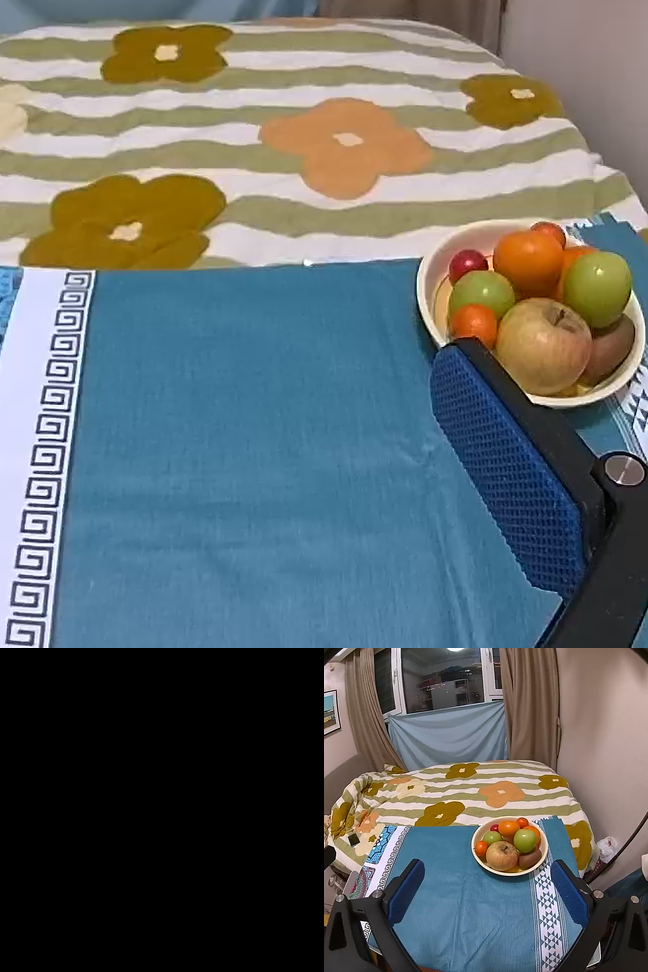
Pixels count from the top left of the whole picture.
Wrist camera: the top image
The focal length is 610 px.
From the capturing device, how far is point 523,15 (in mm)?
1398

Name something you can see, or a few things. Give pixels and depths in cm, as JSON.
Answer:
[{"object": "bowl", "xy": [613, 380], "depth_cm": 42.4}]

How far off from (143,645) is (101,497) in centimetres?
10.3

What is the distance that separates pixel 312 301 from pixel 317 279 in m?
0.027

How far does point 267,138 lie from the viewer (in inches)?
38.43

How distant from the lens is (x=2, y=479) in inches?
13.72

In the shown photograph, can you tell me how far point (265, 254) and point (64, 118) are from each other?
19.96 inches

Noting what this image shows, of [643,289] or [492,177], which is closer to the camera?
[643,289]

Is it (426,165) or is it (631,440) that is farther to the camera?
(426,165)

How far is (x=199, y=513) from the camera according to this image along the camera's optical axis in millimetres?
363

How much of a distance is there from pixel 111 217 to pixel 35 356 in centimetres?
44.8

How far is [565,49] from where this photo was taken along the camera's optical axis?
50.41 inches

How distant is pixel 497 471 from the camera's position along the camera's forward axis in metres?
0.101

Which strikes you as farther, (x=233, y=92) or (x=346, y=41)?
(x=346, y=41)

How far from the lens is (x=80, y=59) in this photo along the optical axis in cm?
111.3

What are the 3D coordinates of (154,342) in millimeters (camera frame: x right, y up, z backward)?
(-126, -16, -449)

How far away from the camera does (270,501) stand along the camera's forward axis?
1.232ft

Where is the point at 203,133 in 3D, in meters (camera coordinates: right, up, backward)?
(-0.198, 0.317, -0.968)
